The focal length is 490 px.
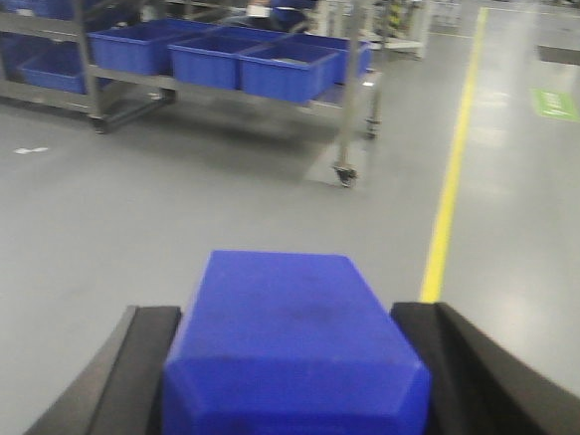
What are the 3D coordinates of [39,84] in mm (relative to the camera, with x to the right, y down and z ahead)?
(-1432, -764, 2806)

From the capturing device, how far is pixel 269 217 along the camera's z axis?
207.6 cm

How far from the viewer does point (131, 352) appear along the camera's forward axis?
9.5 centimetres

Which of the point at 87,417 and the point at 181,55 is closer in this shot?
the point at 87,417

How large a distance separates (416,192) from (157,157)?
4.234ft

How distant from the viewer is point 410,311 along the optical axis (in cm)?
11.1

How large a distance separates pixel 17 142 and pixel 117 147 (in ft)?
1.737

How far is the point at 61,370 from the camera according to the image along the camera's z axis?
1.407m

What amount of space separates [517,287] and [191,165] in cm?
154.7

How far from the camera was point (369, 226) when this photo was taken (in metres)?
2.049

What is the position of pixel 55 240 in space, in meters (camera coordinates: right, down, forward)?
(-0.891, 0.086, 1.878)

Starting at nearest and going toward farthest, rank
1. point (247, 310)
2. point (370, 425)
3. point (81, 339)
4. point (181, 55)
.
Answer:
point (370, 425)
point (247, 310)
point (81, 339)
point (181, 55)

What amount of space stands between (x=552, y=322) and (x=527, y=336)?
0.434 feet

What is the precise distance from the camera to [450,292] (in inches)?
69.91

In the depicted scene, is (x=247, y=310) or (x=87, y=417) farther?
(x=247, y=310)

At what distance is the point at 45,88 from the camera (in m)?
2.792

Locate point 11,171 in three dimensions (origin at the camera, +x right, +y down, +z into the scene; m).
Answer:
(-1.299, -0.215, 2.300)

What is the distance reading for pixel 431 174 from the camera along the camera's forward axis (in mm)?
2480

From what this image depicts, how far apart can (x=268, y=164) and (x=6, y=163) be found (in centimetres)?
125.6

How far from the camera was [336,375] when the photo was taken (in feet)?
0.267

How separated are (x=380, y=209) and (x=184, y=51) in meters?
1.159

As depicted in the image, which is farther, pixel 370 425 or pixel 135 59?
pixel 135 59

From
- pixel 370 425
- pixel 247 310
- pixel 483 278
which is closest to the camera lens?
pixel 370 425
